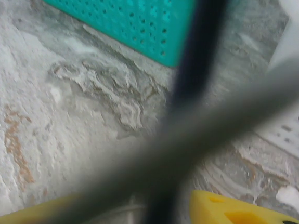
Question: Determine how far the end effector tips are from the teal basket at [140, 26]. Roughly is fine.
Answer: 6 inches.

